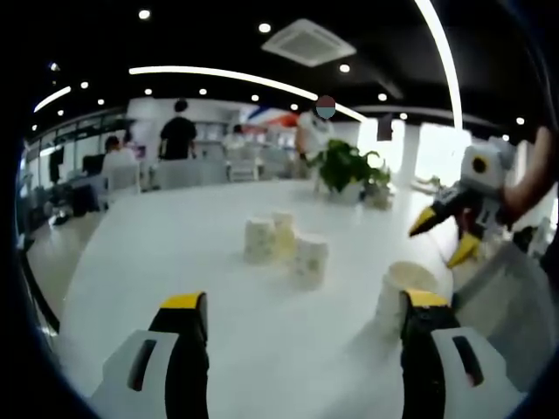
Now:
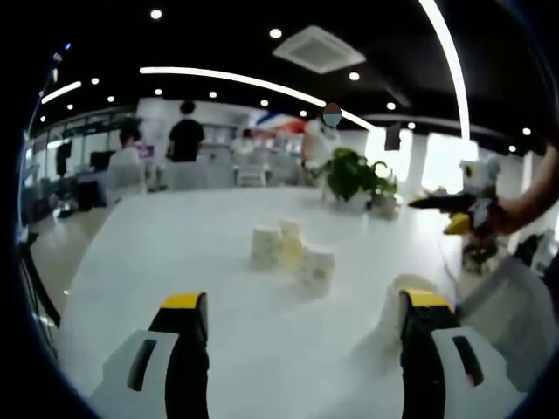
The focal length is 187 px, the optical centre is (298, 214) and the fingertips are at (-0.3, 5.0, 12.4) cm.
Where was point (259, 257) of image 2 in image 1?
[253, 249]
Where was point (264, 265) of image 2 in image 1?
[258, 258]
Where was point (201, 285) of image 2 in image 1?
[198, 283]
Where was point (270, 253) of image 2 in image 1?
[263, 245]
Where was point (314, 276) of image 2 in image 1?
[308, 266]
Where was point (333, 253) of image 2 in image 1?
[326, 242]
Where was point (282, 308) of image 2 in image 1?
[278, 301]
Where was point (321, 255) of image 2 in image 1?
[315, 245]
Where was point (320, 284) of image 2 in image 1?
[314, 274]
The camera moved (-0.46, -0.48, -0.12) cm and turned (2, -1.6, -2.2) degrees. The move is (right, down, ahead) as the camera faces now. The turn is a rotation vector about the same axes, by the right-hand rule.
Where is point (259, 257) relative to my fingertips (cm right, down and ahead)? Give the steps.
In image 1: (253, 249)
Lens distortion: small
With the camera's turn undone = (253, 249) rotated by (-2, 1.6, 2.2) degrees = (257, 254)
Shift in y = 254 − 257 = -3 px, too small to triangulate
Estimated depth ≈ 34.4 cm
Right of the camera ≈ -7.3 cm
Down from the camera ≈ 8.1 cm
Offset = (right, down, depth) − fingertips = (-7.3, 8.1, 34.4) − (-0.3, 5.0, 12.4) = (-7.0, 3.1, 22.0) cm
Would closing now pinch that exact spot? no
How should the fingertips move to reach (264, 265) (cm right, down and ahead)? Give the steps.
In image 1: (258, 258)
Lens distortion: small
With the camera's turn undone = (258, 258) rotated by (-2, 1.6, 2.2) degrees = (261, 263)
Shift in x = 261 − 264 = -3 px, too small to triangulate
Estimated depth ≈ 34.9 cm
Right of the camera ≈ -6.6 cm
Down from the camera ≈ 9.9 cm
Offset = (right, down, depth) − fingertips = (-6.6, 9.9, 34.9) − (-0.3, 5.0, 12.4) = (-6.3, 4.9, 22.5) cm
Would closing now pinch that exact spot? no
